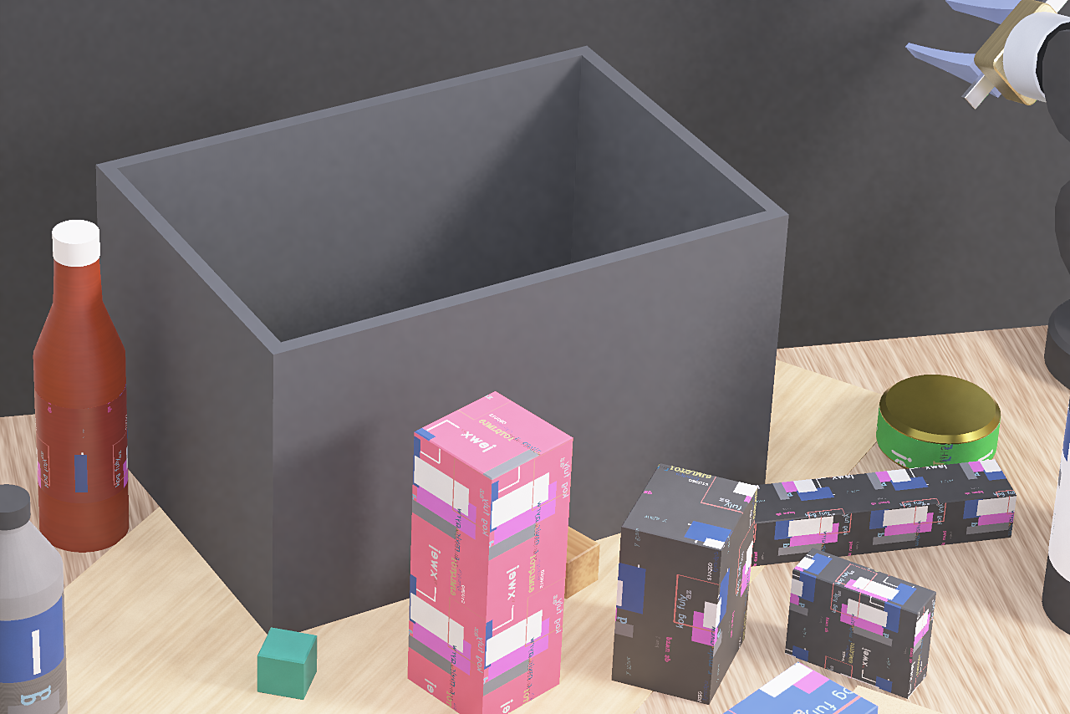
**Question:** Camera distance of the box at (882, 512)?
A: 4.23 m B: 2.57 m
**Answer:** B

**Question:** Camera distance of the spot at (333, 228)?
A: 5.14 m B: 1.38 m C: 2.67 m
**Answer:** C

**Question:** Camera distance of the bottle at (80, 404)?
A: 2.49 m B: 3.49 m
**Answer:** A

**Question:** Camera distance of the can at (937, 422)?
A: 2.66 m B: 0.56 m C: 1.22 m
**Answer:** A

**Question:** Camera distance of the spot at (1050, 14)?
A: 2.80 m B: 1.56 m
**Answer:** A

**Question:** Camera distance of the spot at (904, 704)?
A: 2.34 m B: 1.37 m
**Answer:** A

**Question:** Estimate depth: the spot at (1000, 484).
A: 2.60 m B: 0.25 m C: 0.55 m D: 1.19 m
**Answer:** A

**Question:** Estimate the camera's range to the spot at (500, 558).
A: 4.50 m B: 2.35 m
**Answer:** B

